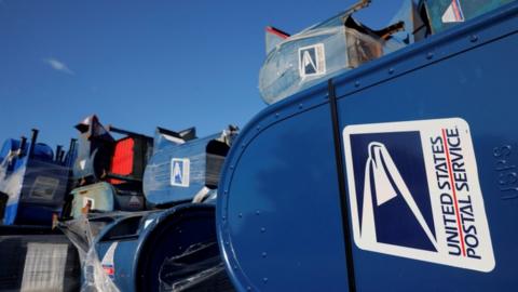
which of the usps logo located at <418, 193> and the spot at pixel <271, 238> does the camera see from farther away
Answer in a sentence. For the usps logo located at <418, 193> versus the spot at pixel <271, 238>, the deeper object is the spot at pixel <271, 238>.
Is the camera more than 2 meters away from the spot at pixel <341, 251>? Nope.
